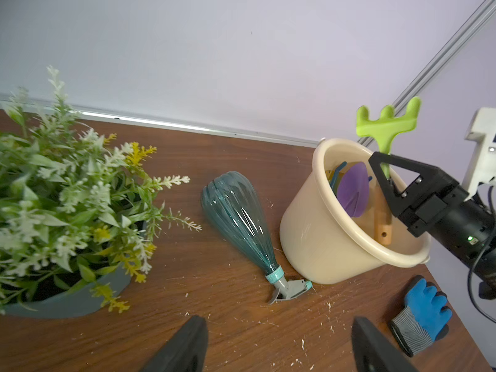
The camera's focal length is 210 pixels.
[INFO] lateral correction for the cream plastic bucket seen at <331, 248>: right
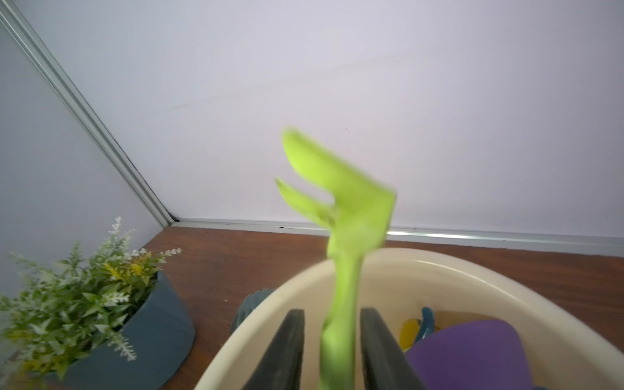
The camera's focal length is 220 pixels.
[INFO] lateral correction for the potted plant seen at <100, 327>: left
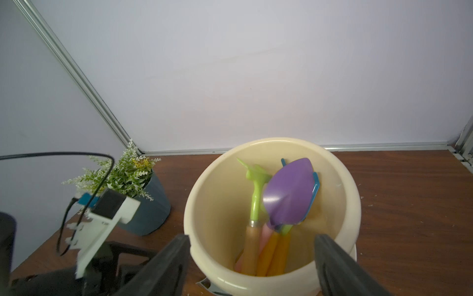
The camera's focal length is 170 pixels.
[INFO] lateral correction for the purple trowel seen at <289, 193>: right
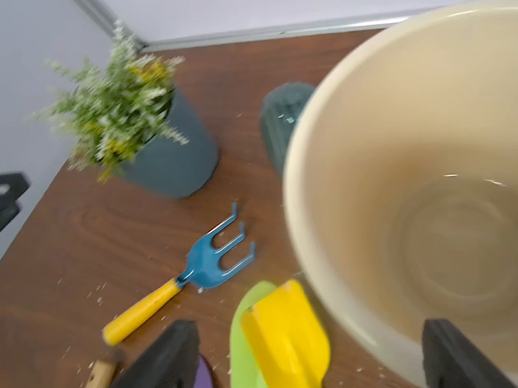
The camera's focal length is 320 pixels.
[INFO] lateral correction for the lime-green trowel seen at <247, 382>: left
